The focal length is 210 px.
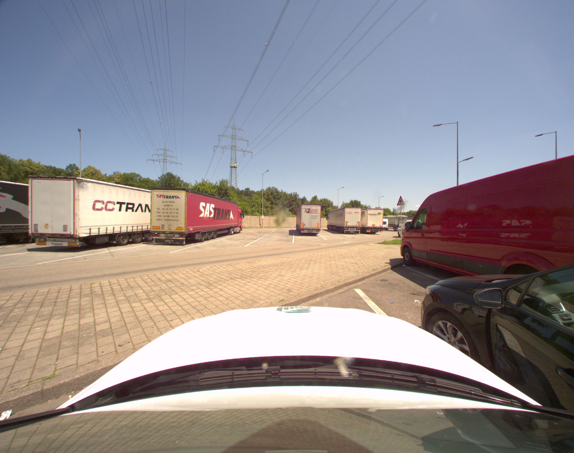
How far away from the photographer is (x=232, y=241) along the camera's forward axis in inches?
741

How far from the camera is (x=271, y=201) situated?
184 ft

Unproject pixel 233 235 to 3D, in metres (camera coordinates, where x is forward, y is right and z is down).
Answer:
(26.24, -7.01, 1.19)

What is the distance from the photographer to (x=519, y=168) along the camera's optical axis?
3.88 m

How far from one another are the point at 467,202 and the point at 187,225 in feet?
51.1

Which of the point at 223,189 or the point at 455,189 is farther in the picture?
the point at 223,189

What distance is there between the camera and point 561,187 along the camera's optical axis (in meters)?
3.19

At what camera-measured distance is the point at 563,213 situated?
314 centimetres

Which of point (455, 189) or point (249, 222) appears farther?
point (249, 222)

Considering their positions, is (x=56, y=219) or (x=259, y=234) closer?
(x=56, y=219)

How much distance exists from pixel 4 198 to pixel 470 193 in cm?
2341

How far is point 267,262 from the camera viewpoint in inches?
311

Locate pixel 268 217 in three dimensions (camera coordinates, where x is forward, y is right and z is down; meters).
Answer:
(50.50, -5.40, -1.82)

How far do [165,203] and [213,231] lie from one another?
19.0 feet

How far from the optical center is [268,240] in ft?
65.6

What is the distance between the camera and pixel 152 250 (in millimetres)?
13148

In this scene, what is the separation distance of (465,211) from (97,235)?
1742 cm

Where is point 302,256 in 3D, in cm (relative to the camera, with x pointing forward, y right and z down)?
(944, 50, 136)

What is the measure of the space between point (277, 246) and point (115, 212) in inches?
424

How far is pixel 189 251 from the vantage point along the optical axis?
13.0 meters

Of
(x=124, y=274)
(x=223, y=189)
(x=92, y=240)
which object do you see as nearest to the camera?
(x=124, y=274)

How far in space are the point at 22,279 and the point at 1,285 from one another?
60 cm

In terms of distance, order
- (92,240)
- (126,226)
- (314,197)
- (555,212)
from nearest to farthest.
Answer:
(555,212) → (92,240) → (126,226) → (314,197)
